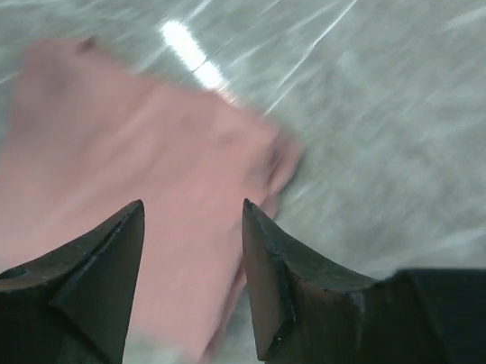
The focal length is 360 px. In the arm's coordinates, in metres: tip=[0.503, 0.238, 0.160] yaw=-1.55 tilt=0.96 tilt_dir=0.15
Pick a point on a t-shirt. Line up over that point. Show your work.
T-shirt: pixel (136, 167)
Going straight down, the gripper lands at: (233, 200)
Error right in the picture ≈ -0.085 m
Error up in the picture ≈ 0.028 m
Picture right, in the arm's axes = (cos(yaw), sin(yaw)) = (cos(-1.55), sin(-1.55)) = (0.021, -1.000)
Picture up, in the arm's axes = (-sin(yaw), cos(yaw)) = (1.000, 0.021)
Move = error right × picture right + error up × picture up = -0.085 × (0.021, -1.000) + 0.028 × (1.000, 0.021) = (0.026, 0.086) m
Target = tip + move = (0.503, 0.238) + (0.026, 0.086) = (0.529, 0.324) m
Length of the move = √(0.026² + 0.086²) = 0.090 m
Lined up before moving (within 0.02 m)? 0.090 ≥ 0.02, so no
